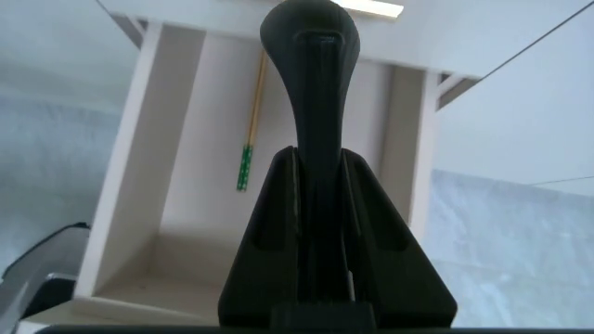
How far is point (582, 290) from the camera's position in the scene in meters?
0.881

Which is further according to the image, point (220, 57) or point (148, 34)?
point (220, 57)

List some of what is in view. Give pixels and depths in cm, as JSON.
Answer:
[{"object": "chopstick", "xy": [253, 122], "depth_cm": 50.0}]

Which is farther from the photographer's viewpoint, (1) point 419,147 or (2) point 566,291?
(2) point 566,291

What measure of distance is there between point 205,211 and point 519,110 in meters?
0.486

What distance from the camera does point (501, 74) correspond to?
1.086 ft

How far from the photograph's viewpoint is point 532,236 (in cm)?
86.5

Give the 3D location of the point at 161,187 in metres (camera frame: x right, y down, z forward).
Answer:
(-0.204, 0.035, 0.450)

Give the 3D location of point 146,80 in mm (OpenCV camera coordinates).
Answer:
(-180, -101, 356)

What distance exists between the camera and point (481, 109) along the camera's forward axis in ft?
1.412

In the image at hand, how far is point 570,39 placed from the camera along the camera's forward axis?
0.259 meters

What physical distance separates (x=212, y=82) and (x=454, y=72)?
0.361m

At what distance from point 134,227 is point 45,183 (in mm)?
719

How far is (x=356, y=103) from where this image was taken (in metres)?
0.509

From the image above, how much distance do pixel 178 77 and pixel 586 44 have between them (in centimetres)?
46.2

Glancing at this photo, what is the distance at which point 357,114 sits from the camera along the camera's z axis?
0.509 metres

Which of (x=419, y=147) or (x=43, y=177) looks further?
(x=43, y=177)

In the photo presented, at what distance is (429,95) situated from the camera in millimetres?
391
